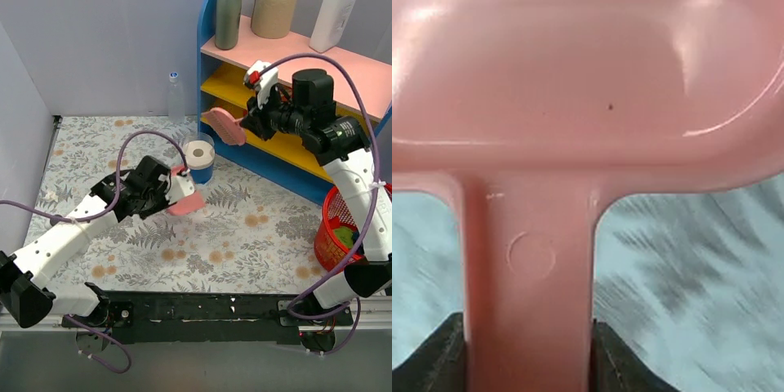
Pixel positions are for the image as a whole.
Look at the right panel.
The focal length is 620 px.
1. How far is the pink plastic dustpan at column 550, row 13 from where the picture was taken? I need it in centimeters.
The pink plastic dustpan at column 550, row 13 sits about 14.0 centimeters away.
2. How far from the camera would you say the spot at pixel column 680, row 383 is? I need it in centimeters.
Somewhere near 34.9 centimeters.
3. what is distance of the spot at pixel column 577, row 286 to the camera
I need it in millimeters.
The depth is 118 millimeters.
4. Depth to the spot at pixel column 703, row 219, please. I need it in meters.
Estimated at 0.312 meters.
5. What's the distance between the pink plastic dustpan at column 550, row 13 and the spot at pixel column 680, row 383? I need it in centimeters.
I'd say 26.2 centimeters.
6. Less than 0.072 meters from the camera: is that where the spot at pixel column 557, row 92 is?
No
